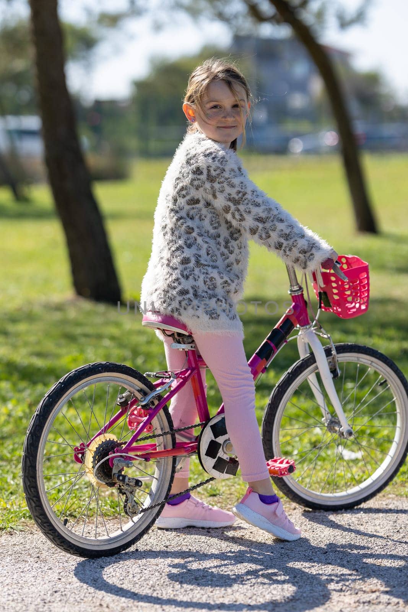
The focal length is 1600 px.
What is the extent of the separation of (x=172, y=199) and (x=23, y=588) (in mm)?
1729

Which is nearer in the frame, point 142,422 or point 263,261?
point 142,422

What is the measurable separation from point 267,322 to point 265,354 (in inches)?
415

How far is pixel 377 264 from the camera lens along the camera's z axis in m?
26.9

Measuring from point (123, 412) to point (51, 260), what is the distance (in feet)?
83.4

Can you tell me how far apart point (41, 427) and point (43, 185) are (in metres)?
67.2

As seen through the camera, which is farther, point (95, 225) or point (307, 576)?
point (95, 225)

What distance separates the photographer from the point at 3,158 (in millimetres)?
59594

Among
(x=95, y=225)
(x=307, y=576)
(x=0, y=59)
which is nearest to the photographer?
(x=307, y=576)

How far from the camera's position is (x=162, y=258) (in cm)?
671

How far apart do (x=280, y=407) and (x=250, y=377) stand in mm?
686

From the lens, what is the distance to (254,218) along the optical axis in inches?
255

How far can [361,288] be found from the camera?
6844mm

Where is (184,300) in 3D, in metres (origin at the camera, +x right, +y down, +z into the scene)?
(-0.08, -0.02, 6.53)

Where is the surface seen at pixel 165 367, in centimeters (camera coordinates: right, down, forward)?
(-33, 52, 1347)

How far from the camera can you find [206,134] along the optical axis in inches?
266

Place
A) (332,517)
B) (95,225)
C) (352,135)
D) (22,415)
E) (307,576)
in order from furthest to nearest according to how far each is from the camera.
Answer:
(352,135), (95,225), (22,415), (332,517), (307,576)

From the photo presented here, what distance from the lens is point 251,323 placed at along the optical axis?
58.1ft

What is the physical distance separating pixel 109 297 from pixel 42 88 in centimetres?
284

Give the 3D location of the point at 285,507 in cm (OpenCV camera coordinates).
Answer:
(40, 100, 793)

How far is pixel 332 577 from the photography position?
6.26m

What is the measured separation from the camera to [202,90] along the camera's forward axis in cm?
668

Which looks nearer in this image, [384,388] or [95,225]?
[384,388]
